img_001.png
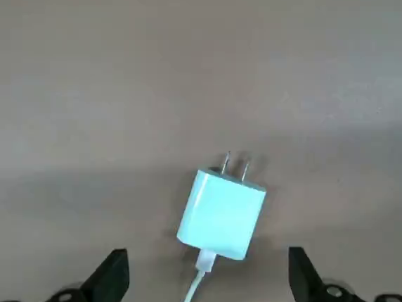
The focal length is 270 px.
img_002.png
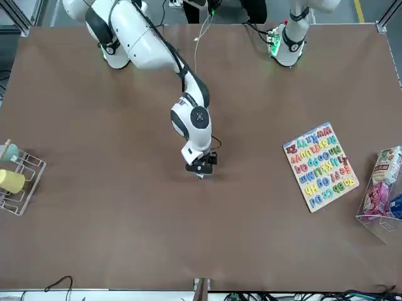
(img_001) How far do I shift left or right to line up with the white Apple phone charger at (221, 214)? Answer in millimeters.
Right 6mm
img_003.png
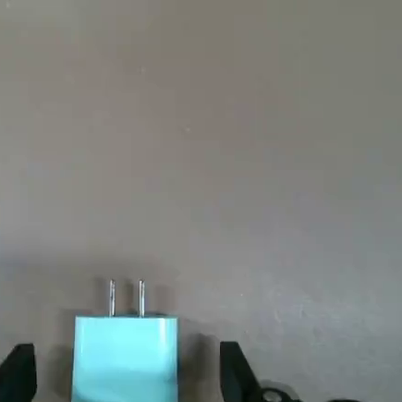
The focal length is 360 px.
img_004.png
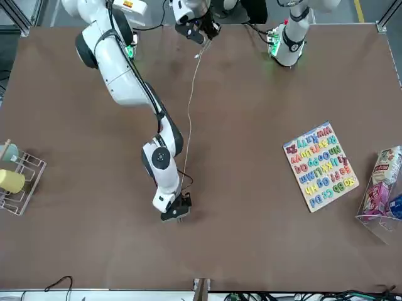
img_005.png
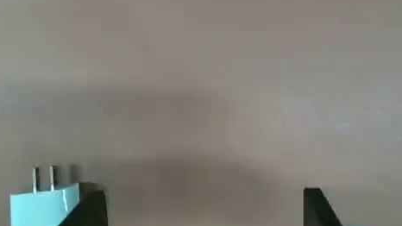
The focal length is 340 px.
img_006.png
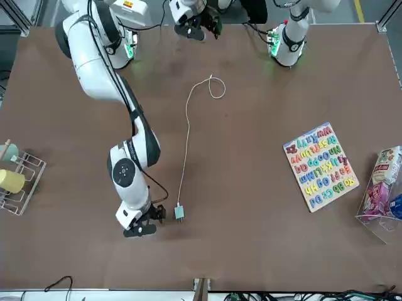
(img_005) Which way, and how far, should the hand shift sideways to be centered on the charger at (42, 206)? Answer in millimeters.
Left 122mm
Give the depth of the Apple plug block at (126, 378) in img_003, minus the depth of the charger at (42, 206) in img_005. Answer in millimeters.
-95mm
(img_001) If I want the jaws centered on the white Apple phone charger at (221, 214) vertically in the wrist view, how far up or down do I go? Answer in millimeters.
Up 21mm
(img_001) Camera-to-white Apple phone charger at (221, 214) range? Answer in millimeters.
152mm
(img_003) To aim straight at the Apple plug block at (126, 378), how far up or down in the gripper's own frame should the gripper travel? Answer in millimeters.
Down 5mm
